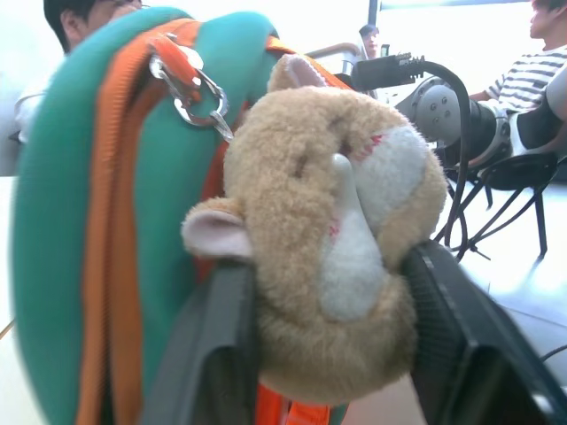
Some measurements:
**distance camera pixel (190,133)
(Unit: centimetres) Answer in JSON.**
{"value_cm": 8.9}

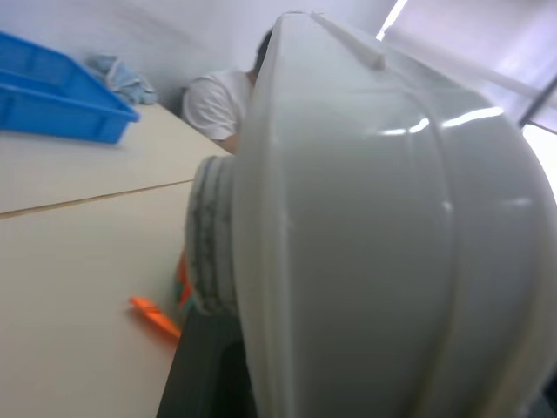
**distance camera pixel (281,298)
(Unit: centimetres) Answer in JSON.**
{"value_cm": 5.0}

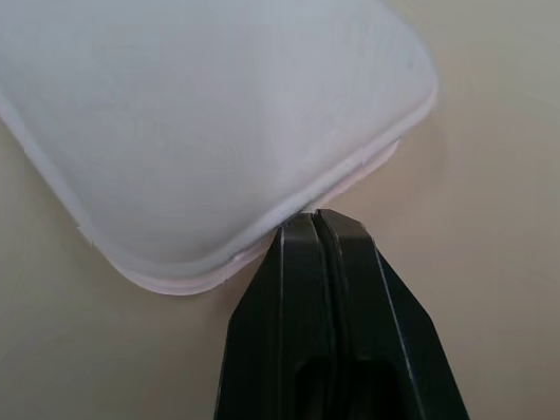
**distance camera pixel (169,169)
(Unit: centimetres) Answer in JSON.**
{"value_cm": 9.2}

